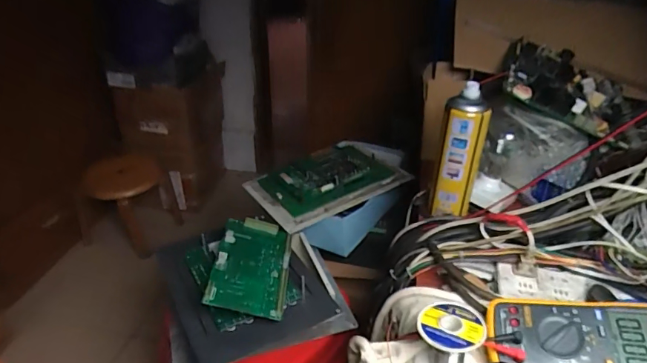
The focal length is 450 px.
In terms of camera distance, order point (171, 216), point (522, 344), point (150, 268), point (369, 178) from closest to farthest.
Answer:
point (522, 344)
point (369, 178)
point (150, 268)
point (171, 216)

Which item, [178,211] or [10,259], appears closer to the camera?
[10,259]

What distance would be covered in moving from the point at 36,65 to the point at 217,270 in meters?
0.97

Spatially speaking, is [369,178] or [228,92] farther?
[228,92]

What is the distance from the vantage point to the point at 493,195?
0.74 m

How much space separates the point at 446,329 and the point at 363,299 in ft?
1.81

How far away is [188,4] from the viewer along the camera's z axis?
136.3cm

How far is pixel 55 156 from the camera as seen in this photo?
1.37 meters

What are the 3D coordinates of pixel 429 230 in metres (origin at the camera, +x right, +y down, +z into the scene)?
(0.160, 0.074, 0.675)

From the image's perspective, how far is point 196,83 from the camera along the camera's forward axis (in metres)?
1.50

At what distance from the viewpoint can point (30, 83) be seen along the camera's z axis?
1.26 m

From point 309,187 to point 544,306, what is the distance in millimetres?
520

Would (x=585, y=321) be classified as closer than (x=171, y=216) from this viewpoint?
Yes

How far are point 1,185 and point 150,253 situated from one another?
1.578ft

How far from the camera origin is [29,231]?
53.54 inches

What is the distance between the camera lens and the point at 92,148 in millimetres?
1464

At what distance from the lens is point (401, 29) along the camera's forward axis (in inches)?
53.08

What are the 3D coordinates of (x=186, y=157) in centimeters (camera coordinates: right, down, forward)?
(-49.9, -8.8, 164.0)

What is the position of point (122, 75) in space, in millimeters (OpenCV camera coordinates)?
(-639, -336, 1429)

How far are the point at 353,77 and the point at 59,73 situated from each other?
90.8 cm

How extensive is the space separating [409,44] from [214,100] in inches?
26.79

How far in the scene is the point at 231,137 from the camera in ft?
6.64

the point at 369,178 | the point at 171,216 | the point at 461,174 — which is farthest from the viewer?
the point at 171,216
